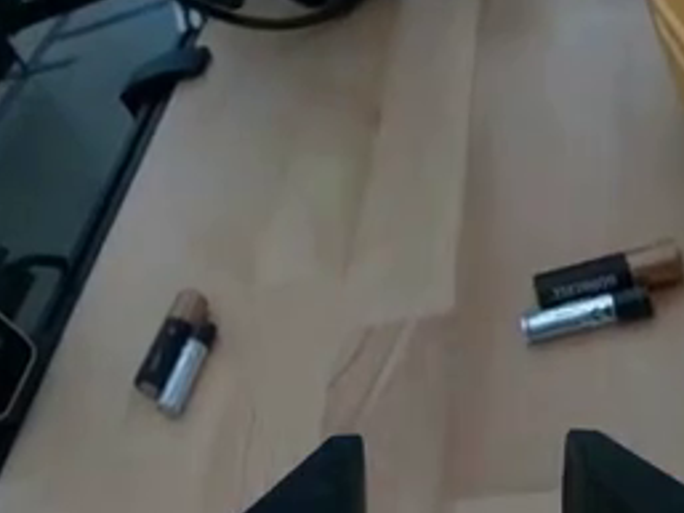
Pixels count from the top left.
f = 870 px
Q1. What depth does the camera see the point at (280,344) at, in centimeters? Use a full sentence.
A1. Along the camera's viewing axis, the point at (280,344) is 34.3 centimeters out.

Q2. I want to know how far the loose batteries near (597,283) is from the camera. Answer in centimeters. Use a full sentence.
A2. The z-distance from the camera to the loose batteries near (597,283) is 28.5 centimeters.

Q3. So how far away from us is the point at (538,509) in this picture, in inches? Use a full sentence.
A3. The distance between the lens and the point at (538,509) is 9.7 inches.

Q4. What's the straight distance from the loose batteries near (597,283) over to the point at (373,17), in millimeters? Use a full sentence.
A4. Taking depth into account, the loose batteries near (597,283) and the point at (373,17) are 272 millimeters apart.

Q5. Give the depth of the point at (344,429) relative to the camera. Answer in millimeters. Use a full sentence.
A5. Seen from the camera, the point at (344,429) lies at a depth of 299 millimeters.

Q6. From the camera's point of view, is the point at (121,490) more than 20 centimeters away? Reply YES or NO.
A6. YES

